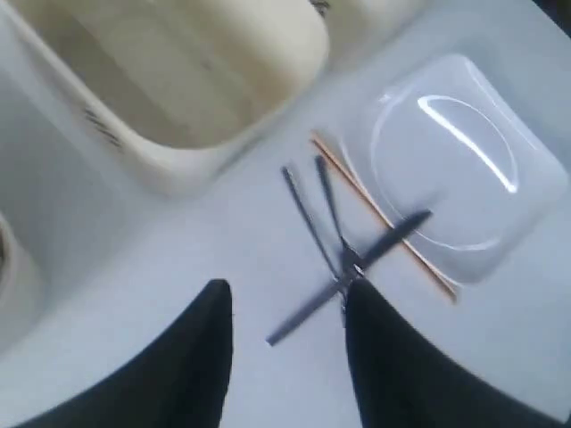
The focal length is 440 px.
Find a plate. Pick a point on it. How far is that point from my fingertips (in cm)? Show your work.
Where the fingertips would meet: at (290, 311), depth ≈ 12.0 cm
Plate: at (439, 144), depth ≈ 51.8 cm
Ahead = object depth - fingertip depth = 51.8 - 12.0 = 39.8 cm
Right of the fingertips ≈ 18.1 cm
Down from the fingertips ≈ -9.0 cm
Straight-line distance = √(ahead² + right² + down²) = √(39.8² + 18.1² + (-9.0)²) = 44.6 cm
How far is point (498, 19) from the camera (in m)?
0.63
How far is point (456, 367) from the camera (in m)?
0.08
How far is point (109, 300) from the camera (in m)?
0.38
